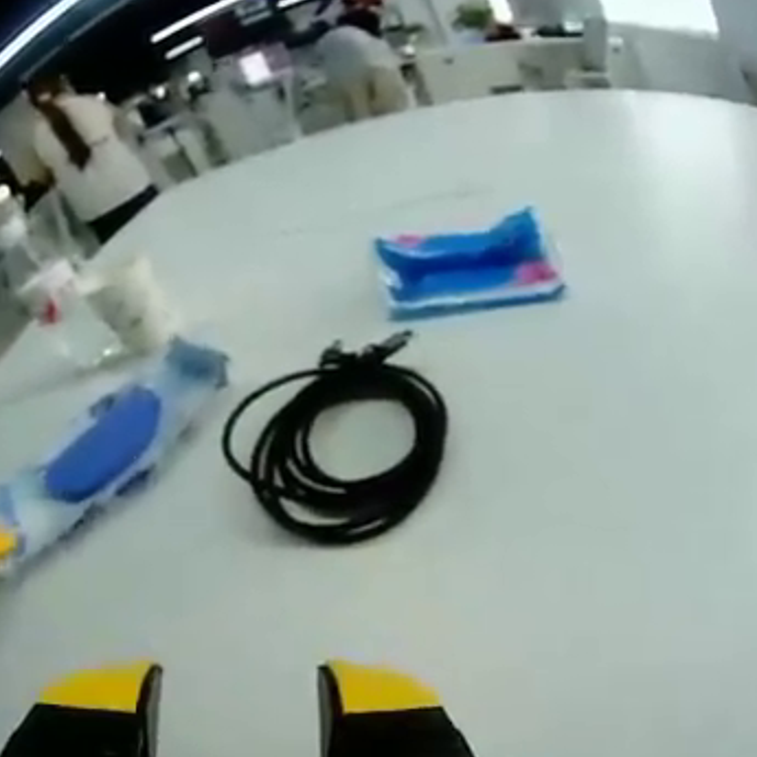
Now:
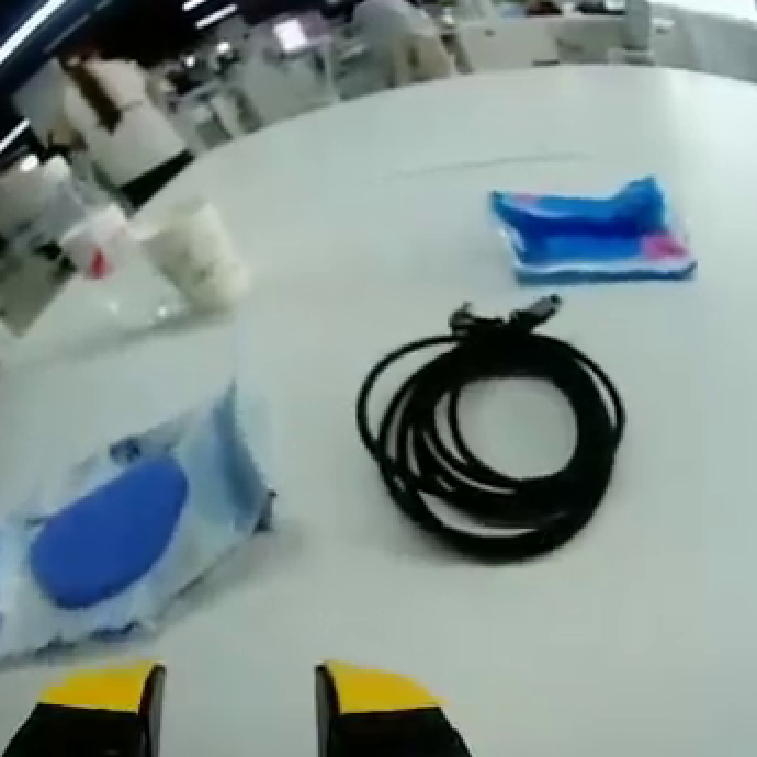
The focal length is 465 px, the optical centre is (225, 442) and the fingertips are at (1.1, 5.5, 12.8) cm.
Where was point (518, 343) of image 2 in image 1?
[371, 373]
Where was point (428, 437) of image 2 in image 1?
[289, 454]
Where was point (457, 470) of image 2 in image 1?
[304, 477]
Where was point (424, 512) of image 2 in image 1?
[282, 513]
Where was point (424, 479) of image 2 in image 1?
[285, 487]
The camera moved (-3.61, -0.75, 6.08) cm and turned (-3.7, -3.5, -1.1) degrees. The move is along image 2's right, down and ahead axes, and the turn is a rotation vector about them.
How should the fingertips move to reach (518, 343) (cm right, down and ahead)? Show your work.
Match in image 1: (371, 373)
Lens distortion: too large to triangulate
Estimated depth ≈ 17.6 cm
Right of the camera ≈ 13.2 cm
Down from the camera ≈ -4.5 cm
From the fingertips = (right, down, depth) - fingertips = (13.2, -4.5, 17.6) - (1.1, 5.5, 12.8) = (12.1, -10.0, 4.8) cm
Between the fingers? no
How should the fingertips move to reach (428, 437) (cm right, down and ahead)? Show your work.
Match in image 1: (289, 454)
Lens distortion: too large to triangulate
Estimated depth ≈ 18.0 cm
Right of the camera ≈ 8.4 cm
Down from the camera ≈ -0.2 cm
From the fingertips = (right, down, depth) - fingertips = (8.4, -0.2, 18.0) - (1.1, 5.5, 12.8) = (7.3, -5.7, 5.2) cm
Between the fingers? no
